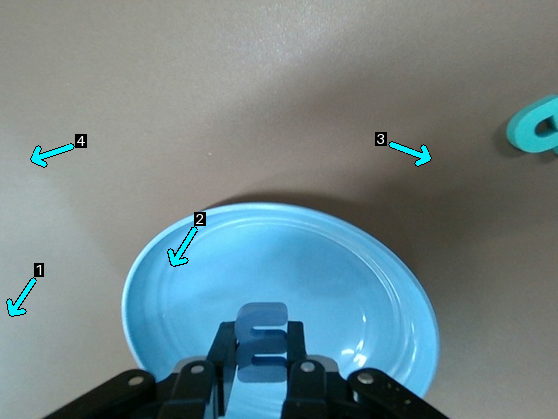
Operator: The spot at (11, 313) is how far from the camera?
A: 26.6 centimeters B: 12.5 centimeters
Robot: A
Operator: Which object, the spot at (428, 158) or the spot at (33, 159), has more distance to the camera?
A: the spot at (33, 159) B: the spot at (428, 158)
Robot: A
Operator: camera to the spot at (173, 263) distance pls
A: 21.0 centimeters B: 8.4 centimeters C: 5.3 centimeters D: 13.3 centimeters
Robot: A
